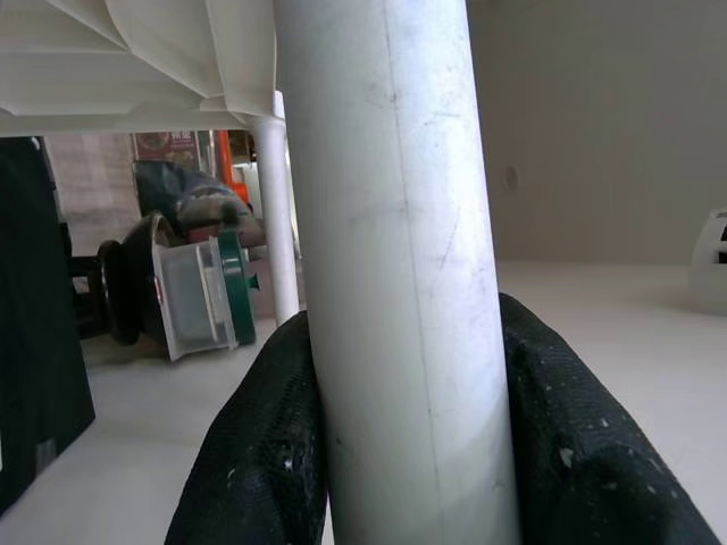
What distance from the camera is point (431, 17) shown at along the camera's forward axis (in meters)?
0.06

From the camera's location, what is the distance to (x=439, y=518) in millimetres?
62

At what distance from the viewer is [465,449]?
0.206ft

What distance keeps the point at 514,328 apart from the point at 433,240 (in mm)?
21

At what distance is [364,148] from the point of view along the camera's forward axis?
60 millimetres

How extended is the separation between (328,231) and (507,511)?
4.6 centimetres

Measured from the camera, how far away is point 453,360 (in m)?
0.06

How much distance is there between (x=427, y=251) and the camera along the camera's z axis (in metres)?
0.06

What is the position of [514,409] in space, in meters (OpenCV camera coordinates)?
(0.021, 0.020, 0.066)

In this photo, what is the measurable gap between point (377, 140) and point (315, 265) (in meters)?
0.02

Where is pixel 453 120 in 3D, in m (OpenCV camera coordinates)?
(0.012, -0.020, 0.063)

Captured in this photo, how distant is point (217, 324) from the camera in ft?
3.37

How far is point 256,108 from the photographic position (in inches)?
18.15

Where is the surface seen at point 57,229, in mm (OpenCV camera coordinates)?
(-550, -71, 826)

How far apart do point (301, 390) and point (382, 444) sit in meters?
0.01

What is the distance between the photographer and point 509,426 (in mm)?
67
